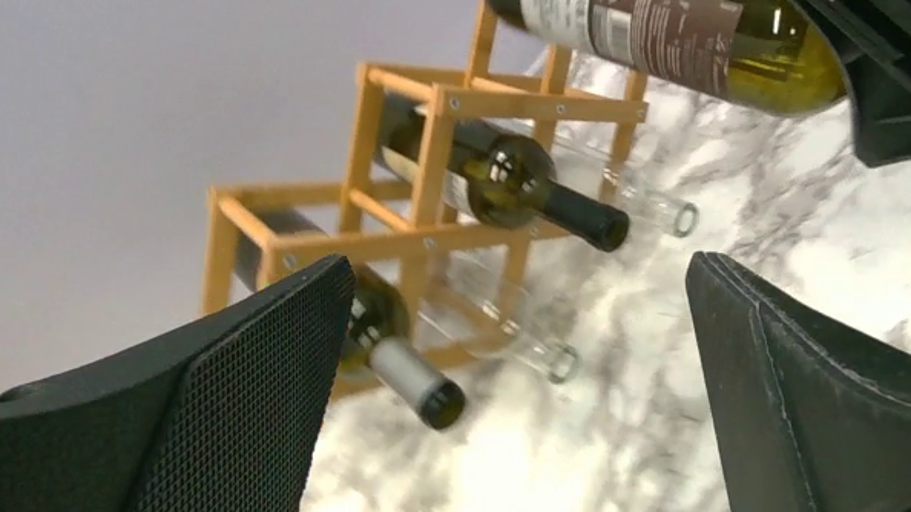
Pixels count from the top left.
What's the depth to the rack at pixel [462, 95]? Reply in plain English.
Measured from the camera, the rack is 46.9 cm away.
What's the depth to the dark green wine bottle at pixel [503, 187]? Reply in plain English.
Measured from the camera, the dark green wine bottle at pixel [503, 187] is 48.4 cm away.
Does reaching the rack mean moving the hand left or right? Reply in plain English.
Relative to my fingers, the rack is on my left.
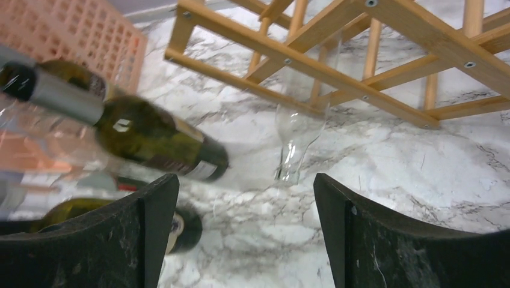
What's the depth to the bottle at pixel [142, 134]? Reply in plain English.
Measured from the camera, the bottle at pixel [142, 134] is 26.6 cm away.
What's the depth to the wooden lattice wine rack at pixel [462, 48]? Reply in plain English.
Measured from the camera, the wooden lattice wine rack at pixel [462, 48] is 18.4 cm away.
Does reaching the marble at pixel [432, 173] mean moving the hand left or right? Reply in plain English.
Relative to my fingers, the marble at pixel [432, 173] is on my right.
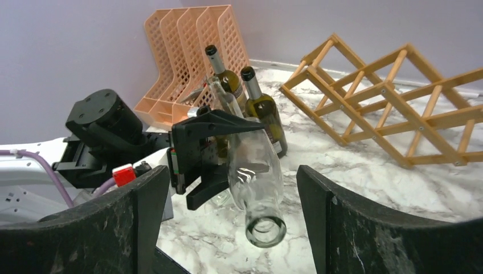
What's the depth to the bottle at pixel [260, 108]? Reply in plain English.
Measured from the camera, the bottle at pixel [260, 108] is 54.7 cm away.
What's the depth to the wooden lattice wine rack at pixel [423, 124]? Reply in plain English.
Measured from the camera, the wooden lattice wine rack is 44.5 cm away.
Does reaching the wooden lattice wine rack mean moving the hand left or right? Reply in plain English.
Relative to my fingers, the wooden lattice wine rack is on my right.
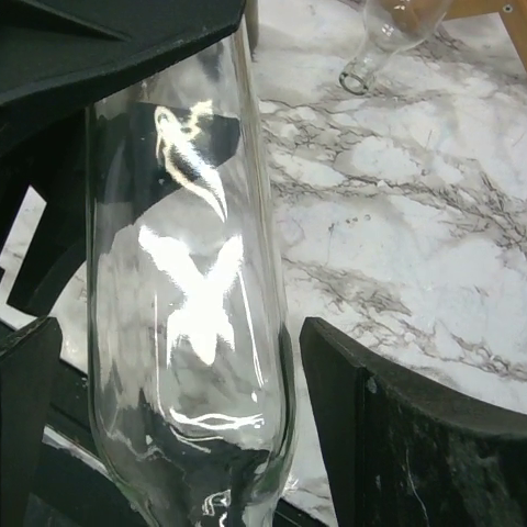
What's the depth to the marble? Reply in plain English.
Measured from the camera, the marble is 45.3 cm away.
Does reaching the marble mean moving the hand left or right? Reply in plain English.
Relative to my fingers, the marble is on my right.
